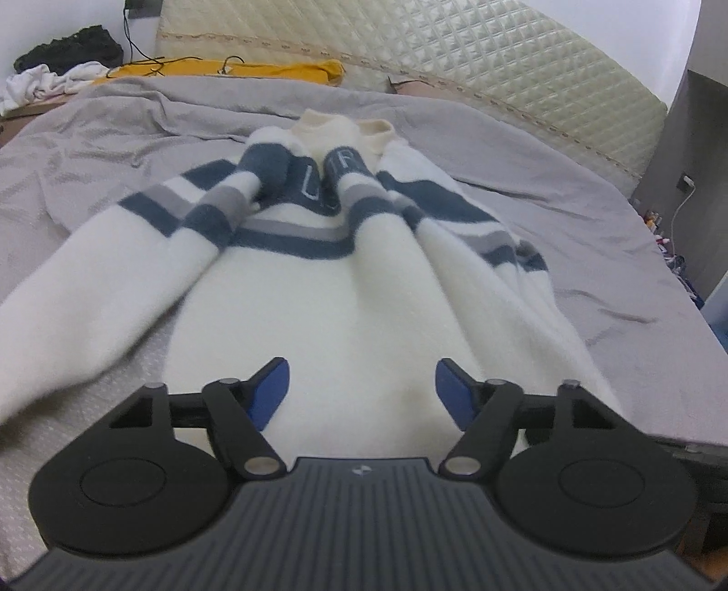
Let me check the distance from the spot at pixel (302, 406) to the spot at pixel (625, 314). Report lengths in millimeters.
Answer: around 534 mm
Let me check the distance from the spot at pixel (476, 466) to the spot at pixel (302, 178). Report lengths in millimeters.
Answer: around 414 mm
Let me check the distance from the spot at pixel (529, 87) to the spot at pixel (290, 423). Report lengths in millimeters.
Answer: around 1152 mm
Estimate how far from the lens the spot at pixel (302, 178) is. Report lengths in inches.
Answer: around 17 in
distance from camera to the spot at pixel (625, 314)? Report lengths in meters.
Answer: around 0.45 m
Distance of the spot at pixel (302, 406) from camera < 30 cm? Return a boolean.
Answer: true
